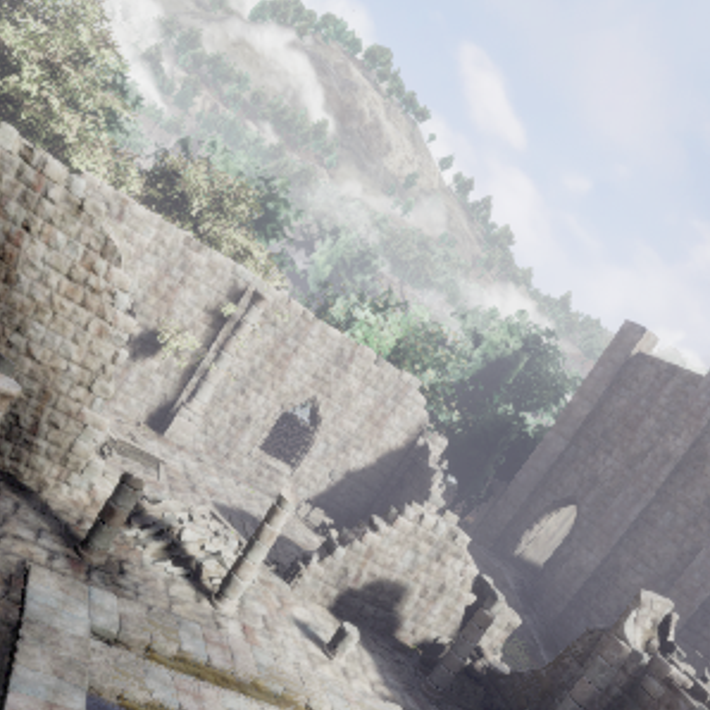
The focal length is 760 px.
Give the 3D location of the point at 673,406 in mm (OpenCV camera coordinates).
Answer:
(13541, 2456, 33416)

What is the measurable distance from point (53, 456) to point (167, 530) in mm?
3418

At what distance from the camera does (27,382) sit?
17.9 metres

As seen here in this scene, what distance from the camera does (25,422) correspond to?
59.3 ft

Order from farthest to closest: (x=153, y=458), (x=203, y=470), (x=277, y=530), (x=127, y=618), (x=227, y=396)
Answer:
(x=227, y=396) > (x=203, y=470) > (x=153, y=458) > (x=277, y=530) > (x=127, y=618)

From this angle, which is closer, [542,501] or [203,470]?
[203,470]

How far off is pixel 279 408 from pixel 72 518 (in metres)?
13.2

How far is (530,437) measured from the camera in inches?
1575

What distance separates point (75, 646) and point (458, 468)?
29.5m

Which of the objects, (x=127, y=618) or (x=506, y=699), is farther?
(x=506, y=699)

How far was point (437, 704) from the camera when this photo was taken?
795 inches

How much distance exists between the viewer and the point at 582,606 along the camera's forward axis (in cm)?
3194

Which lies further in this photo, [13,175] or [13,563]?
[13,175]

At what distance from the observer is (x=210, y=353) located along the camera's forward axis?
28.6m

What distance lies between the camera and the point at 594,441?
35.2m

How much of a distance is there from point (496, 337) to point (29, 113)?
96.7ft

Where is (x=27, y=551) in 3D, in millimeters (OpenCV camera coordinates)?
(-6864, 4136, 15153)

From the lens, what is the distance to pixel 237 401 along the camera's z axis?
29734mm

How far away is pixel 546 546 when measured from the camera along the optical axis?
117 feet

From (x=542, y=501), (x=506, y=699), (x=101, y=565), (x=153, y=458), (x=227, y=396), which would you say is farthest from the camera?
(x=542, y=501)

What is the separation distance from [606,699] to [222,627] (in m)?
9.87

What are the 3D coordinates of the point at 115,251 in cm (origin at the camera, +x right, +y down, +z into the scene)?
(-551, -223, 1788)

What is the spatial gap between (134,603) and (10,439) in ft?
18.9
